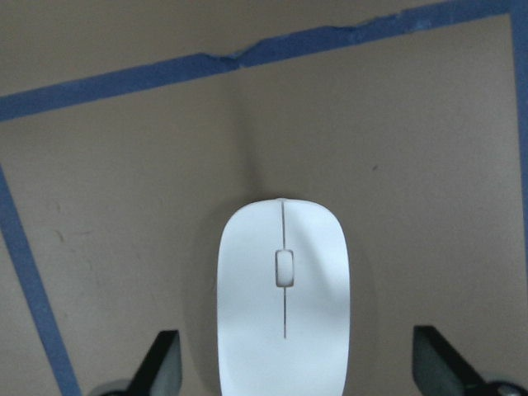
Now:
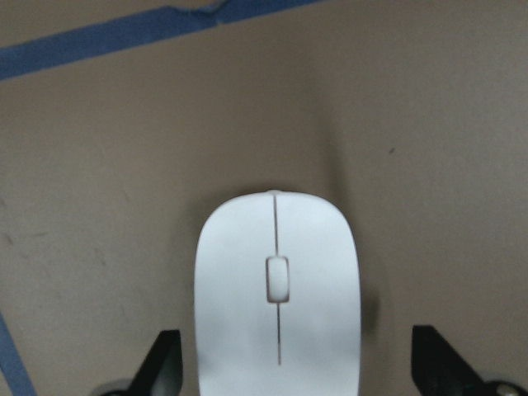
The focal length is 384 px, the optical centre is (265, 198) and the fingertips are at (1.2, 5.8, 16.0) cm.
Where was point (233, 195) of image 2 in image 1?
[248, 201]
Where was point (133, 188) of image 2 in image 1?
[166, 195]
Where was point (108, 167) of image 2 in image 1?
[147, 178]
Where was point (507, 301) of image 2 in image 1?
[469, 291]
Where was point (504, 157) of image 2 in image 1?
[464, 173]
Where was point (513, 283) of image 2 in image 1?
[474, 276]
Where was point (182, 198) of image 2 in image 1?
[207, 204]
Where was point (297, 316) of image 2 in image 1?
[300, 298]
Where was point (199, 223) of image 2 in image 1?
[220, 224]
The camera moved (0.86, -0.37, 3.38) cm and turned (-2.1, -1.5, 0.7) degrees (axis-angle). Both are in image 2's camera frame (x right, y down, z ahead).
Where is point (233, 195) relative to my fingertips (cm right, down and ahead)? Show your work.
Match in image 1: (248, 201)
Lens distortion: small
Without the rotation = (248, 201) rotated by (2.1, 1.5, -0.7) degrees = (258, 187)
Parallax in x = 258 − 233 = 25 px
Pixels from centre = 258 − 265 = -7 px
Depth = (focal length × move right − pixels from centre × move ahead) ÷ parallax = (384 × 0.86 − (-7) × 3.38) ÷ 25 = (330.24 − (-23.66)) ÷ 25 = 353.9 ÷ 25 = 14.2 cm
Right of the camera = (x − centre x) × depth ÷ focal length = (233 − 265) × 14.2 ÷ 384 = -1.2 cm
Down from the camera = (y − centre y) × depth ÷ focal length = (195 − 198) × 14.2 ÷ 384 = -0.1 cm
From the fingertips = (right, down, depth) − fingertips = (-1.2, -0.1, 14.2) − (1.2, 5.8, 16.0) = (-2.4, -5.9, -1.8) cm
Is that point where the fingertips would close? no
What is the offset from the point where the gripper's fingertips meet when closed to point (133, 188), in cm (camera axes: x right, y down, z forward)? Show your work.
Match in image 1: (166, 195)
Lens distortion: small
Without the rotation = (166, 195) rotated by (2.1, 1.5, -0.7) degrees = (176, 182)
Parallax in x = 176 − 133 = 43 px
Pixels from centre = 176 − 265 = -89 px
Depth = (focal length × move right − pixels from centre × move ahead) ÷ parallax = (384 × 0.86 − (-89) × 3.38) ÷ 43 = (330.24 − (-300.82)) ÷ 43 = 631.06 ÷ 43 = 14.7 cm
Right of the camera = (x − centre x) × depth ÷ focal length = (133 − 265) × 14.7 ÷ 384 = -5.1 cm
Down from the camera = (y − centre y) × depth ÷ focal length = (188 − 198) × 14.7 ÷ 384 = -0.4 cm
From the fingertips = (right, down, depth) − fingertips = (-5.1, -0.4, 14.7) − (1.2, 5.8, 16.0) = (-6.3, -6.2, -1.3) cm
Is that point where the fingertips would close? no
